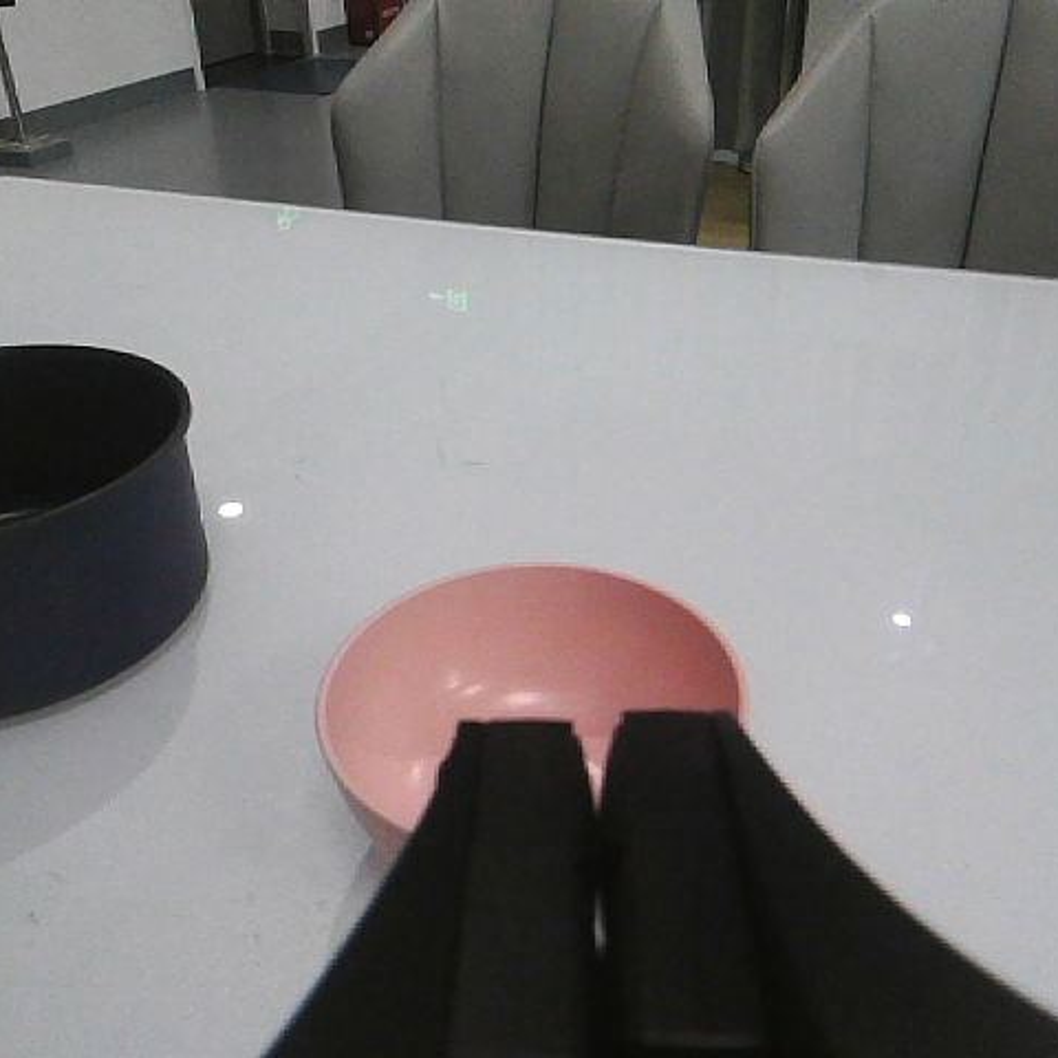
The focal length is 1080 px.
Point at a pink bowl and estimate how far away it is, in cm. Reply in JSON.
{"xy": [580, 644], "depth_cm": 40.9}
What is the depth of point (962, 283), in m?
0.808
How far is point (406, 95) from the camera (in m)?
1.242
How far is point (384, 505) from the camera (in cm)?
54.9
